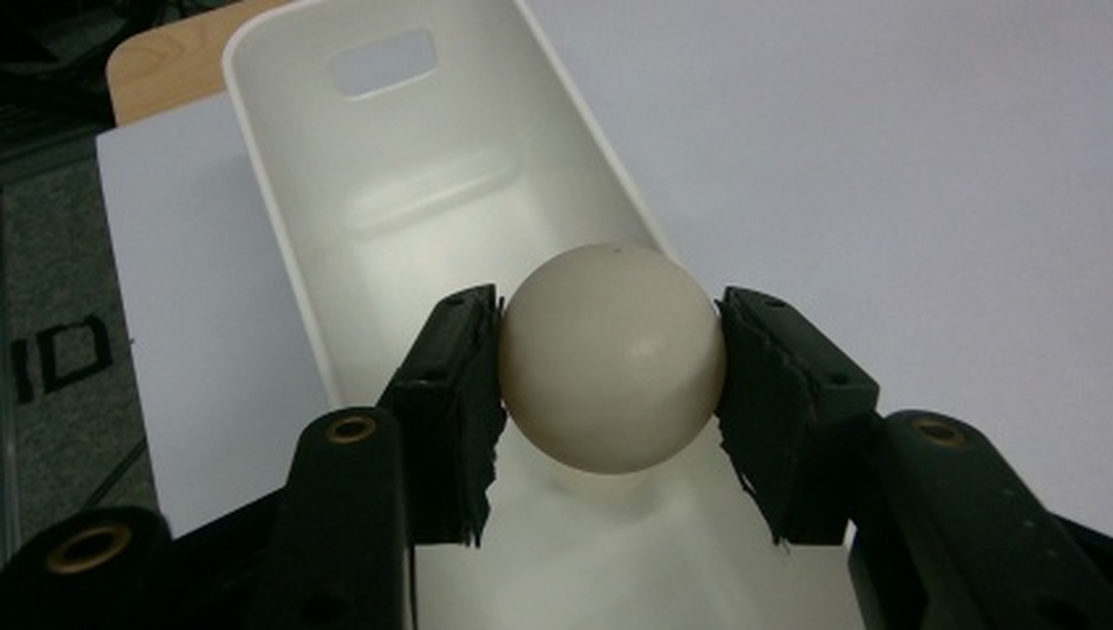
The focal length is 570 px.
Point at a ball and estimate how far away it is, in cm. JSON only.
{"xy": [612, 350], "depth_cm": 8.7}
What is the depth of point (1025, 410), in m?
0.23
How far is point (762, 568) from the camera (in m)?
0.18
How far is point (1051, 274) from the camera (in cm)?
24.9
